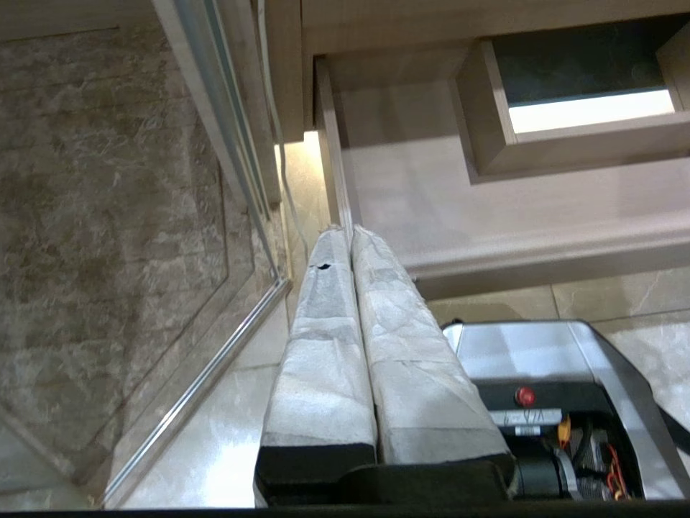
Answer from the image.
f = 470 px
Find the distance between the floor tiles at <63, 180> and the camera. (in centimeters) 99.2
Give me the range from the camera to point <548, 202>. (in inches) 32.9
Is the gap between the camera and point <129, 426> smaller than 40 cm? no
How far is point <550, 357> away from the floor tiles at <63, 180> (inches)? 40.6
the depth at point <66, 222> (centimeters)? 96.7
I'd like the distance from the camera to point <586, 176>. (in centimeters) 85.8
